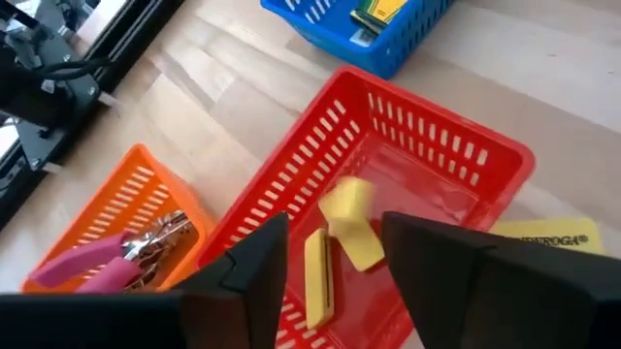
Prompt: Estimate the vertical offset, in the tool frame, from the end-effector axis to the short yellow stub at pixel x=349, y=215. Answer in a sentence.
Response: For the arm to point straight at the short yellow stub at pixel x=349, y=215, its up/down shift in the gripper's frame is 3.7 cm down.

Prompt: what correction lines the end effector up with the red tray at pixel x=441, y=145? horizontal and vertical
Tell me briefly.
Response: 6.4 cm to the right and 0.8 cm up, roughly.

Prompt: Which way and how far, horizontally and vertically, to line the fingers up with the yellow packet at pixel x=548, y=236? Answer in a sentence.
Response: It needs 11.2 cm to the right and 3.1 cm down.

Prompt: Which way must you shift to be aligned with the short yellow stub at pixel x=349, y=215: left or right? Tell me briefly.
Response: Confirmed: right.

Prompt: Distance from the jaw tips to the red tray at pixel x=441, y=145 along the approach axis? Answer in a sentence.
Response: I'd say 7.5 cm.

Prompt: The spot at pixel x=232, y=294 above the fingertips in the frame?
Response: No.

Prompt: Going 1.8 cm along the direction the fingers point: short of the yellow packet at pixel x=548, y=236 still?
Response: Yes.

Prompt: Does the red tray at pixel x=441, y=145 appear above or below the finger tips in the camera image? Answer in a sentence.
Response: In the camera image, the red tray at pixel x=441, y=145 is above the finger tips.

